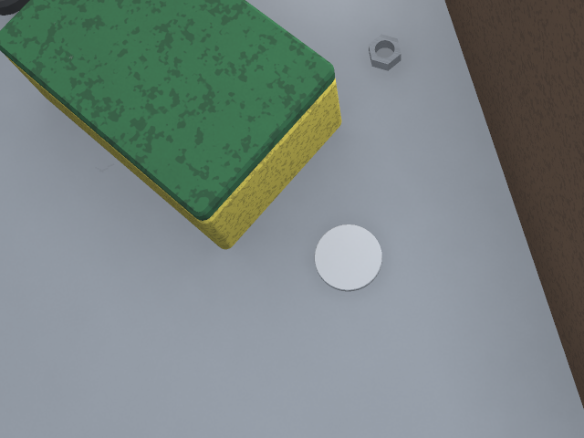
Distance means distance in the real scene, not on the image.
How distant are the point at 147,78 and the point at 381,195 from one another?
0.264ft

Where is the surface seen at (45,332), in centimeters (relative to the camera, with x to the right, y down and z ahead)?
(-7.8, 3.6, 25.7)

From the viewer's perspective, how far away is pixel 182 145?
8.92 inches

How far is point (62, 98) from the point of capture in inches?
9.26

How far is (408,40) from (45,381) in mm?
160

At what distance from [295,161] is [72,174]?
77 millimetres

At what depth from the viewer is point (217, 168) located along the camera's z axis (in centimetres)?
22.3

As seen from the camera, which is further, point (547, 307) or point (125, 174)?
point (125, 174)

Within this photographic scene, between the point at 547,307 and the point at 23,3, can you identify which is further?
the point at 23,3

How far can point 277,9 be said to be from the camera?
0.919 feet

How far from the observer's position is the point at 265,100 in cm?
22.7

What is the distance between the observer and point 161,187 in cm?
22.5

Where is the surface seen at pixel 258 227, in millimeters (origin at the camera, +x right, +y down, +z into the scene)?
(-11, 3, 259)

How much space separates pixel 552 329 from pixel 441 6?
0.112 m

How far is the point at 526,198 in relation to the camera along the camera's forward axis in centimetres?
23.3

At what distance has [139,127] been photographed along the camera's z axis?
230 mm

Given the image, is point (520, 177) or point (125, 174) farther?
point (125, 174)
